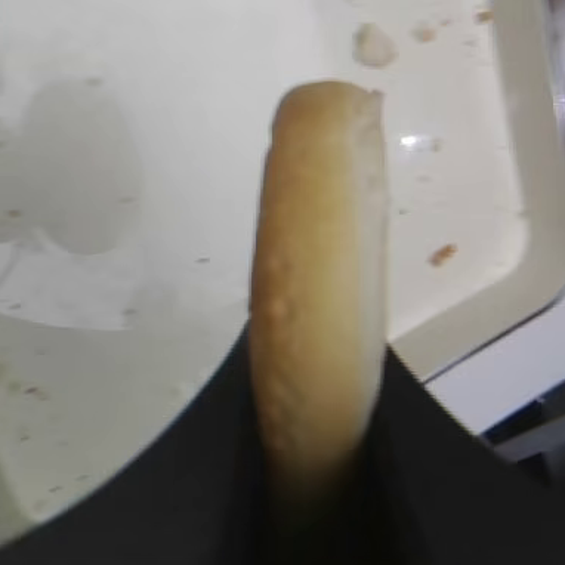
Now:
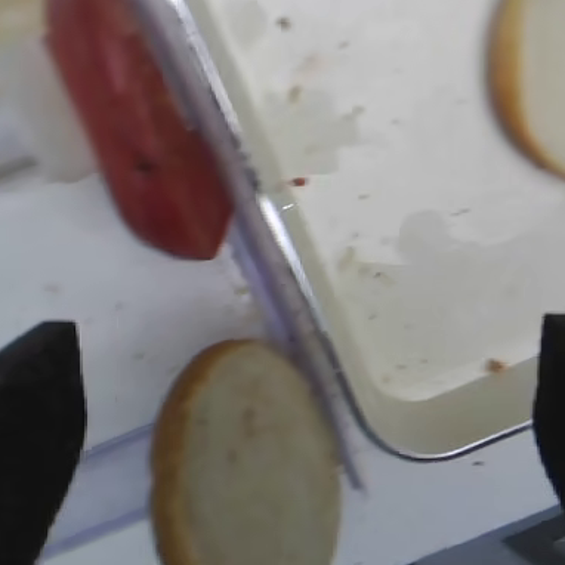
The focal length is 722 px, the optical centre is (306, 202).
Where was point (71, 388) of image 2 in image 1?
on the gripper
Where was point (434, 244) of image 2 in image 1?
[96, 356]
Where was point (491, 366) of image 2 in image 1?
hidden
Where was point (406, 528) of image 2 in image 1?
out of view
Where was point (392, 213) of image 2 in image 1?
[50, 325]
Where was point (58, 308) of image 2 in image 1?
out of view
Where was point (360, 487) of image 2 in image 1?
out of view
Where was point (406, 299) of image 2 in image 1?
[64, 417]
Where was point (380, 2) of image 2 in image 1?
[38, 106]
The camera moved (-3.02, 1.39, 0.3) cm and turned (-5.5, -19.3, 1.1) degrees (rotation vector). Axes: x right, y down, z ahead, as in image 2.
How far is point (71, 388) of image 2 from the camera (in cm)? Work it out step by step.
Match in image 1: it moves with the camera, so can't triangulate
Depth ≈ 11.5 cm
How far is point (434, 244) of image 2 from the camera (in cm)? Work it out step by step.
Match in image 1: (96, 356)
Lens distortion: small
With the camera's turn undone = (96, 356) rotated by (5.5, 19.3, -1.1) degrees = (348, 281)
Shift in x = 348 - 434 = -86 px
Pixels from centre = 348 - 306 = 42 px
Depth = (focal length · move right - pixels from centre · move ahead) / shift = (722 · (-3.02) - 42 · 0.3) / (-86) = (-2180.44 - 12.6) / (-86) = -2193.04 / (-86) = 25.5 cm
